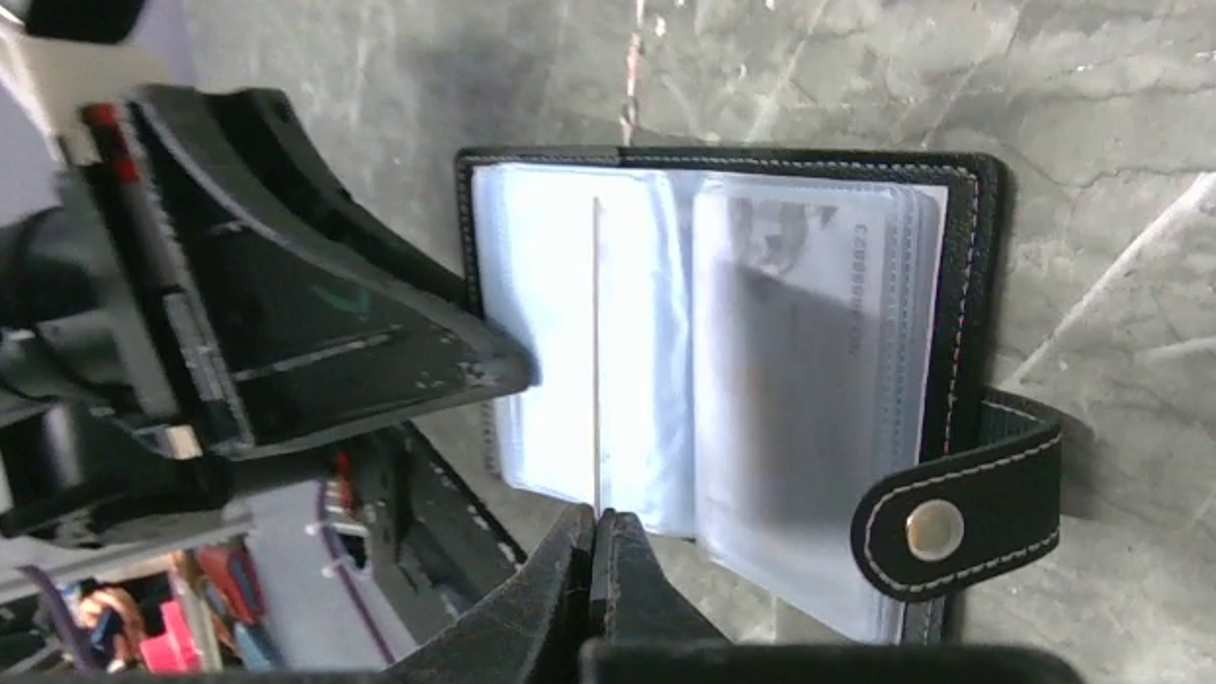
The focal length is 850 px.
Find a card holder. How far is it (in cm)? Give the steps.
Position in the image: (739, 290)
Endpoints: (758, 149), (758, 583)
Size in the image = 583 − 149 = 434 px
Actual size ≈ 9.9 cm
Depth = focal length × actual size / size in the image = 850 × 9.9 / 434 = 19.4 cm
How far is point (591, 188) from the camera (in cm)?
21.3
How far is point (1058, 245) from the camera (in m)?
0.14
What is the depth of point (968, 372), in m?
0.15
